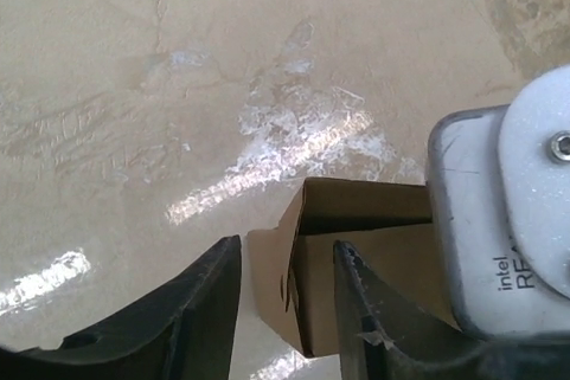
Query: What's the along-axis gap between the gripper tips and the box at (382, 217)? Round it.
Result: 3 centimeters
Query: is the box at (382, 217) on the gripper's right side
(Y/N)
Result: Y
